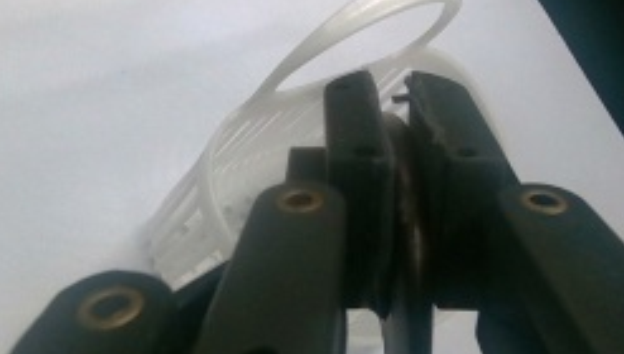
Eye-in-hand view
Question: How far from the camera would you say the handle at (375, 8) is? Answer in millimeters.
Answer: 153 mm

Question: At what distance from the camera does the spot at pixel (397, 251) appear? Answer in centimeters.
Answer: 9.3 cm

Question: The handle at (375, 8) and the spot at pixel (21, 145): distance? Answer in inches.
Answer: 6.2 in

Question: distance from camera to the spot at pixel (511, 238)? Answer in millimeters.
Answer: 73 mm

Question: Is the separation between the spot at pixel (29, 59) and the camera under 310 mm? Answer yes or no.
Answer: yes

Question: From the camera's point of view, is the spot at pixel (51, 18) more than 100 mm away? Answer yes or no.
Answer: yes

